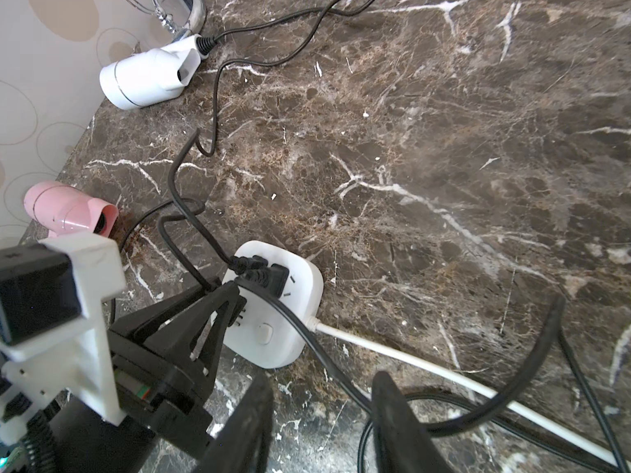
Depth of the spot at pixel 222,110 from the viewer (cm)? No need to be exact. Digits only.
Answer: 41
Compute the norm of the vector from the spot at pixel 436,396 to the spot at pixel 149,378. In cm, please. No need to be exact. Digits only.
Answer: 20
Checking: how far is the spot at pixel 222,110 from the spot at pixel 399,326 (cm)? No need to be exact. Digits only.
Answer: 37
Please compute the straight-line distance between the spot at pixel 252,444 and the spot at pixel 538,227. In cm, please. No need to be exact. Digits only.
Answer: 25
What is the distance between the camera and the spot at pixel 252,444 (cm)? No need to be exact. Digits only.
Answer: 7
Is it the spot at pixel 370,449 or the spot at pixel 149,378 that's farther from the camera?
Answer: spot at pixel 370,449
How far back from the lens is the spot at pixel 399,326 (cm)? No need to be exact. Digits only.
Answer: 23
What's the range from the camera to the spot at pixel 436,396 (cm)? No need to be exact. Digits only.
Answer: 21
